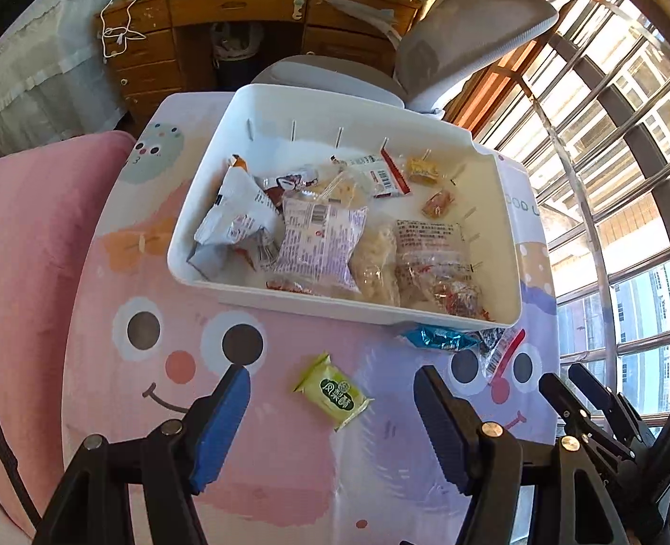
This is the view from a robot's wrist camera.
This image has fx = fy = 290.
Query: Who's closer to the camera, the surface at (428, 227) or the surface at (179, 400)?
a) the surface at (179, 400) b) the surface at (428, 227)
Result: a
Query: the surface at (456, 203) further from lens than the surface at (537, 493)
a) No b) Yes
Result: b
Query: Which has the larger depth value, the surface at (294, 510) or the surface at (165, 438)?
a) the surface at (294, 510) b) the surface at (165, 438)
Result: a
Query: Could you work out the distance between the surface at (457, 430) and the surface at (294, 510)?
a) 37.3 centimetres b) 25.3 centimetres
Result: b
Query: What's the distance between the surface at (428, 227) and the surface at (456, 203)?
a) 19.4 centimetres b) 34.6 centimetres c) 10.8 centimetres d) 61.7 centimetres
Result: c
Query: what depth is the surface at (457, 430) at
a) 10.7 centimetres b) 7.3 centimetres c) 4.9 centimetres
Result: b
